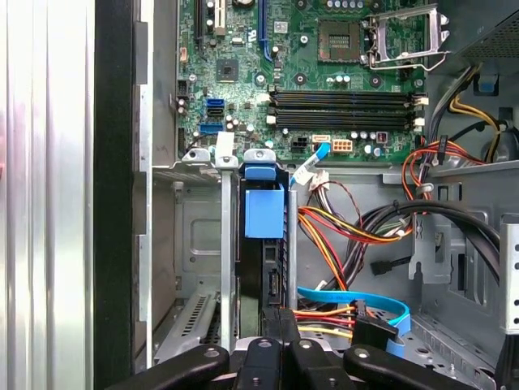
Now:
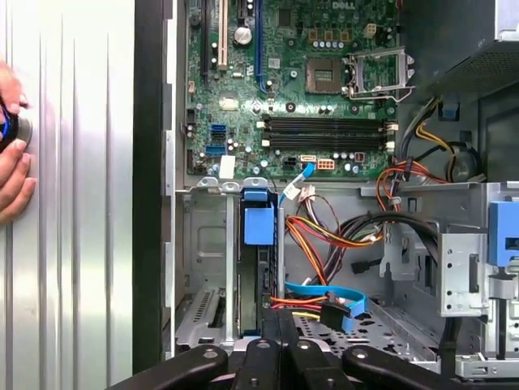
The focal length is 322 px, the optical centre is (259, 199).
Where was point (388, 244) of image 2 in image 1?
[419, 240]
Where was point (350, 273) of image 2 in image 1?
[369, 274]
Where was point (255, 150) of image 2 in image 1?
[259, 130]
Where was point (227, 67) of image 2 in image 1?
[225, 32]
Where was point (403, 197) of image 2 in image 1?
[434, 184]
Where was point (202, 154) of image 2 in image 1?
[196, 134]
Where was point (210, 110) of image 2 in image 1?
[205, 83]
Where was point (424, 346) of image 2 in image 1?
[476, 369]
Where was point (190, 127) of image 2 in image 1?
[181, 102]
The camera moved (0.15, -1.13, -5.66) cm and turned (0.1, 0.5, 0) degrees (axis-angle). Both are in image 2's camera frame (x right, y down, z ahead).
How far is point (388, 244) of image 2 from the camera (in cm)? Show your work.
Same point in image 1: (419, 240)
Lens distortion: small
Without the rotation = (419, 240) rotated by (-0.1, -0.5, 0) degrees = (416, 240)
Parallax in x = 416 - 388 = 28 px
Pixels from centre = 416 - 259 = 157 px
Depth = (focal length * move right - pixels from centre * move ahead) / parallax = (322 * 0.15 - 157 * (-5.66)) / 28 = (48.3 - (-888.62)) / 28 = 936.92 / 28 = 33.5 cm
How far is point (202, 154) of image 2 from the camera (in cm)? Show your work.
Same point in image 1: (196, 134)
Lens distortion: small
Without the rotation = (196, 134) rotated by (-0.1, -0.5, 0) degrees = (193, 134)
Parallax in y = 134 - 154 = -20 px
Pixels from centre = 134 - 199 = -65 px
Depth = (focal length * move down - pixels from centre * move ahead) / parallax = (322 * (-1.13) - (-65) * (-5.66)) / (-20) = (-363.86 - 367.9) / (-20) = -731.76 / (-20) = 36.6 cm
